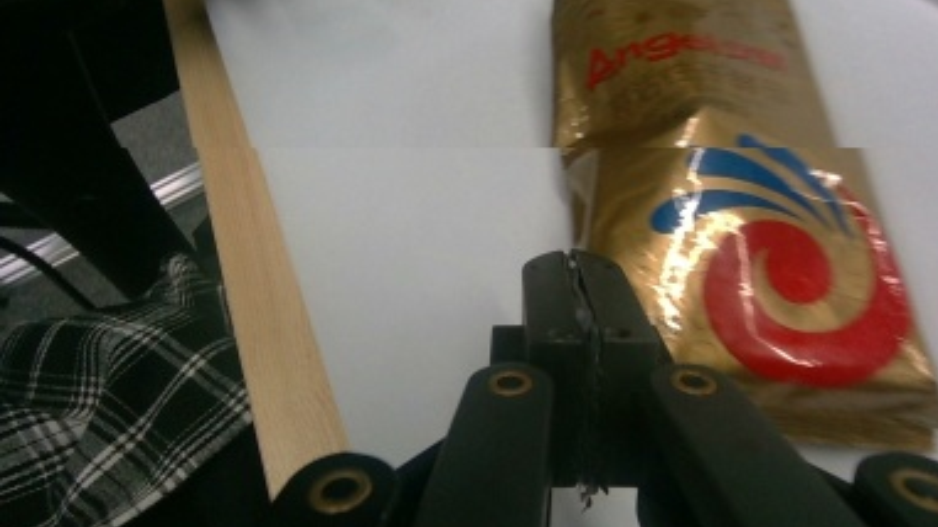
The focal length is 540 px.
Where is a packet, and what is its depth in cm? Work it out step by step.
Location: (722, 203)
Edge pixels: (608, 257), (861, 168)
Span in pixels = √((861 − 608)² + (257 − 168)²) = 268 px
True span ≈ 6.8 cm
Depth = focal length × true span / span in pixels = 540 × 6.8 / 268 = 13.7 cm
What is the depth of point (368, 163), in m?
0.206
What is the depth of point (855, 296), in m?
0.117
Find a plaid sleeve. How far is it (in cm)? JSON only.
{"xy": [124, 405], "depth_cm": 23.6}
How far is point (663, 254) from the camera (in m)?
0.123
